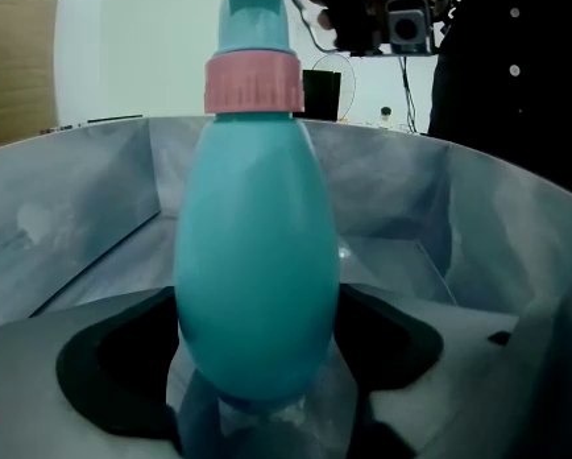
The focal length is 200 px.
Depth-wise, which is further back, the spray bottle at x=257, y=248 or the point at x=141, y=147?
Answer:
The point at x=141, y=147
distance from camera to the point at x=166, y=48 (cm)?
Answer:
~43.5 cm
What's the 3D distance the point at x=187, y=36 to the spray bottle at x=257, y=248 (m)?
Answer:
~0.947 m
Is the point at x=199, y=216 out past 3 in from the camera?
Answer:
No
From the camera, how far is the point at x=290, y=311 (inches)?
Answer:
~2.6 in
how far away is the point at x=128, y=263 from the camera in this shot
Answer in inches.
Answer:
~6.8 in
